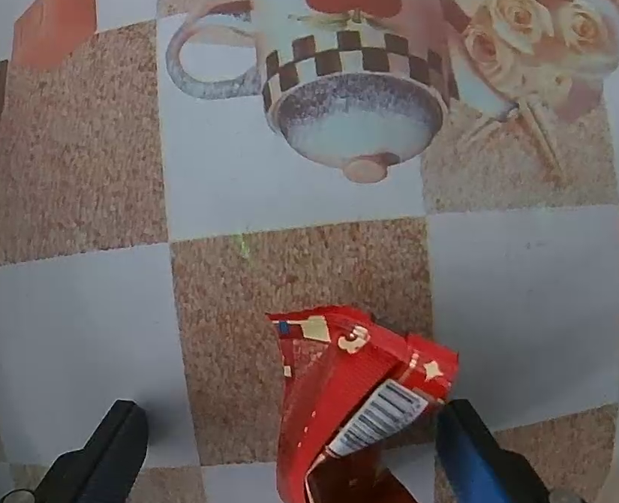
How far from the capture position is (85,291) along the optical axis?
4.50 inches

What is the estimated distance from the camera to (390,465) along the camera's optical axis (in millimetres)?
116

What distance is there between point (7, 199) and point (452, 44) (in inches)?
5.23

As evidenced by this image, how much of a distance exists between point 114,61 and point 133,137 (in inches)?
0.93

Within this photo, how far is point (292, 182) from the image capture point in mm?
114

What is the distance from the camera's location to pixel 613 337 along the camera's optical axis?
0.381ft

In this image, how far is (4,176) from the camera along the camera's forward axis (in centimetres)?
11.3

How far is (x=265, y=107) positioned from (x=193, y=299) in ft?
0.17

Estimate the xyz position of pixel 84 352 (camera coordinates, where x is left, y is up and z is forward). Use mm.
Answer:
(62, -27, 115)

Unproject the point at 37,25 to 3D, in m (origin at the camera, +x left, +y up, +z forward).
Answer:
(0.080, 0.069, 0.109)

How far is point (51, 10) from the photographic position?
108mm

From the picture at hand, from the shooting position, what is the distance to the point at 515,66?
0.374ft

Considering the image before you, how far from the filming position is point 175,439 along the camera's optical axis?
116 mm

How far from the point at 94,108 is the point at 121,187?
0.080ft

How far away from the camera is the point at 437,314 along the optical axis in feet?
0.38

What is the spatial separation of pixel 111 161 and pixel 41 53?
43mm

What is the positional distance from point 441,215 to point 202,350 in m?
0.07

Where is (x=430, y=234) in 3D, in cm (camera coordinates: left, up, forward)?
(-3.1, 0.5, 11.5)
